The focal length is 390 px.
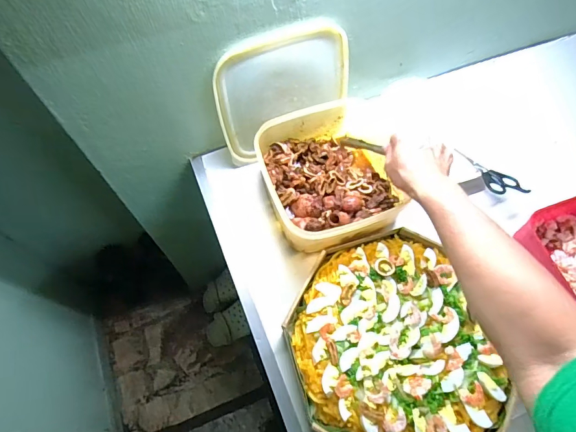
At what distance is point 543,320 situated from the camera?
1.017 feet

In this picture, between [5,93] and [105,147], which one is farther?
[5,93]

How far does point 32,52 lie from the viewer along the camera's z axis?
0.423m

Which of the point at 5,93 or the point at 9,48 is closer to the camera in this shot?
the point at 9,48

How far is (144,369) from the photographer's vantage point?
121.6cm

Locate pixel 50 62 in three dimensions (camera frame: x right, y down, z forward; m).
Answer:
(-0.268, -0.174, 0.442)

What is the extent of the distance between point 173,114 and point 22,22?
23.3 centimetres

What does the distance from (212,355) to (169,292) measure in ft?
0.811

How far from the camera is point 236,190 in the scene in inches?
26.67

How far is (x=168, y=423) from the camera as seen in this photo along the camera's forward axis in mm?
1165

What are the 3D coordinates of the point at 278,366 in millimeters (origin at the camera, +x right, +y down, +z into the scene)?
(-14, 214, 555)

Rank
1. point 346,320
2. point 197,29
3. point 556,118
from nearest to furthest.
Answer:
point 197,29 → point 346,320 → point 556,118

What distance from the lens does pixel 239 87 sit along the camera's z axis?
1.890ft

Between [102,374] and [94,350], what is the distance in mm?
70

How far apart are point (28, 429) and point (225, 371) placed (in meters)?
0.578

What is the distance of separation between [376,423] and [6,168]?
33.63 inches

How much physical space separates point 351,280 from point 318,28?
36.2cm

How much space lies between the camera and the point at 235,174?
2.266ft

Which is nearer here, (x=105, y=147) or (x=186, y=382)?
(x=105, y=147)

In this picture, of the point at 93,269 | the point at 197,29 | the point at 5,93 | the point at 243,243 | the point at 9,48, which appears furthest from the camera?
the point at 93,269

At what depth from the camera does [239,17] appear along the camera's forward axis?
0.494 m

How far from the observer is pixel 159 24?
0.461m

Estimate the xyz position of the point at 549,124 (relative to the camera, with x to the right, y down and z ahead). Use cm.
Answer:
(70.8, -24.7, 105.8)
